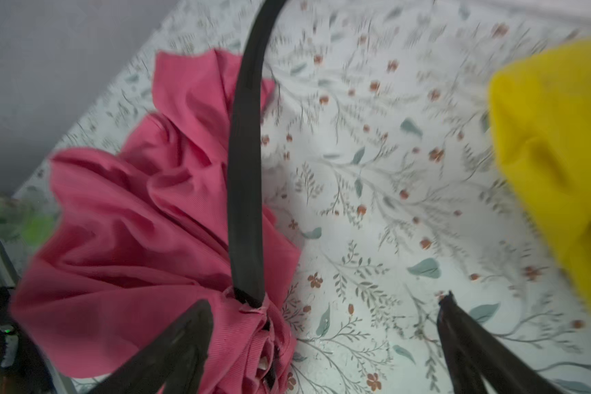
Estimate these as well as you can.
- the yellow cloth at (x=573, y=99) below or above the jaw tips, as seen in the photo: above
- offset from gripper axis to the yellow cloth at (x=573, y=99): 23.2cm to the right and 5.8cm up
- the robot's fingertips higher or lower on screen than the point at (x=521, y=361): higher
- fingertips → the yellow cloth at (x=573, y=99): 29.2cm
